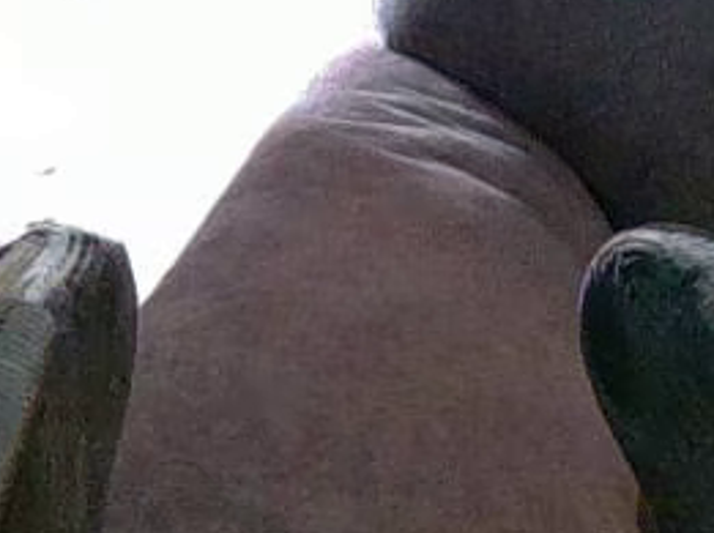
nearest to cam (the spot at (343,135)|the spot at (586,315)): spot at (586,315)
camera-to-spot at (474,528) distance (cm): 45.8
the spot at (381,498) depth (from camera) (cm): 44.6
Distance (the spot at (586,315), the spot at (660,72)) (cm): 67.8
